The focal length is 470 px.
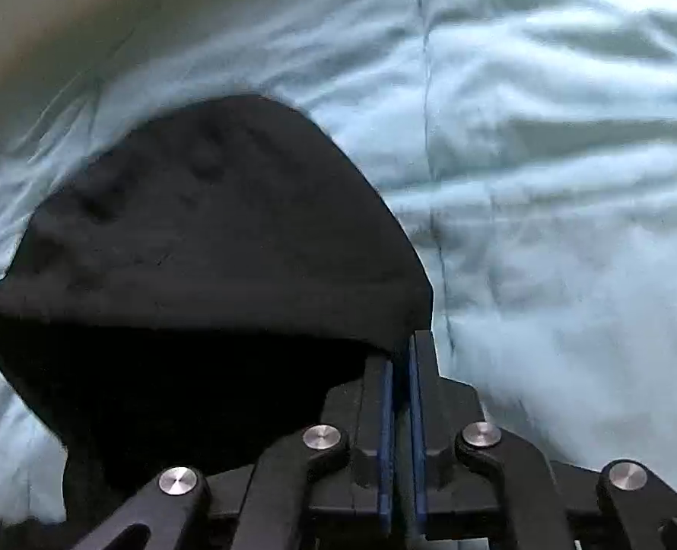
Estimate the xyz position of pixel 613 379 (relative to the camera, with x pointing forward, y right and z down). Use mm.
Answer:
(173, 115, 47)

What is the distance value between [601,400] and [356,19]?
0.952 ft

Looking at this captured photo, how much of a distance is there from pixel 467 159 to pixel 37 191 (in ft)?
1.47

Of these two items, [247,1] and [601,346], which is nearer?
[601,346]

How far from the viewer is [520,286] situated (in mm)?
209

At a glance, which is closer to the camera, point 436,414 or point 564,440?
point 436,414

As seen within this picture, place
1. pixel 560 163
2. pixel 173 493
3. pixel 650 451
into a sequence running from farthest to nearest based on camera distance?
pixel 560 163 → pixel 650 451 → pixel 173 493

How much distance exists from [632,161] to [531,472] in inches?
7.42

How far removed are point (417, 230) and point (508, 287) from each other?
0.190ft

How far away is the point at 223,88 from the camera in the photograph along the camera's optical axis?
34.9cm

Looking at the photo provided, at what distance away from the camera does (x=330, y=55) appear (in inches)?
12.10

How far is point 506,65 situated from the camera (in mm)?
238

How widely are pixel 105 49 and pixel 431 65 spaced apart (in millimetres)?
393

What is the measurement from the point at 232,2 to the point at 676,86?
14.44 inches

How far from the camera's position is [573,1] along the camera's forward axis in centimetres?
22.5

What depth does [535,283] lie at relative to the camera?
205 millimetres

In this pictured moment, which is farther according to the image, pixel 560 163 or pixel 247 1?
pixel 247 1

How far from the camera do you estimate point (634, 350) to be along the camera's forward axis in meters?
0.17

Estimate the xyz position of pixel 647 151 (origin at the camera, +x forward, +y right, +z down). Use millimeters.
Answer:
(189, 150, -59)

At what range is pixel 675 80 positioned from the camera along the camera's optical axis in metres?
0.19

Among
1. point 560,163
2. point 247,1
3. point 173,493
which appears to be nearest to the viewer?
point 173,493

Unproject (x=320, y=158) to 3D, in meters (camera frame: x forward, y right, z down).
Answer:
(0.205, -0.008, -0.051)

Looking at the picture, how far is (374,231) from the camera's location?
0.586 feet
